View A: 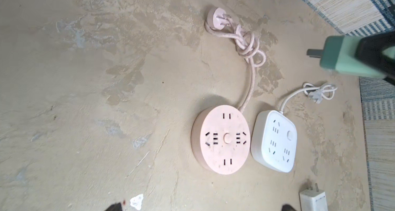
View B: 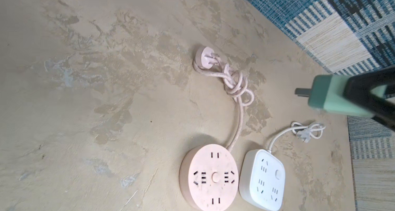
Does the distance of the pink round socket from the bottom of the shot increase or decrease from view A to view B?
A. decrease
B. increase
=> A
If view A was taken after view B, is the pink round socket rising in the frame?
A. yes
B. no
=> A
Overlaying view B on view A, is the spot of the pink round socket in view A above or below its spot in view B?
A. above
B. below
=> A
